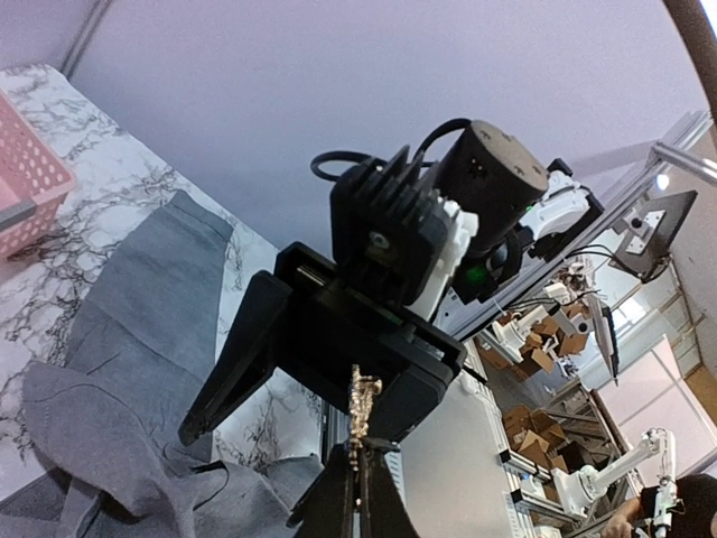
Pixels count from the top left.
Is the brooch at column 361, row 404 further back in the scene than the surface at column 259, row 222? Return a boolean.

False

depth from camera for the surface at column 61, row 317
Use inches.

11.1 inches

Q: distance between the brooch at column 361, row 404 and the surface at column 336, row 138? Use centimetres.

60.1 centimetres

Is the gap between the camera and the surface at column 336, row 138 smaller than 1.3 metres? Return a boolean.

True

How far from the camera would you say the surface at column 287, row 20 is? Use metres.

0.535 metres

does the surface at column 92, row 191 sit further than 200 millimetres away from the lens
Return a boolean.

True

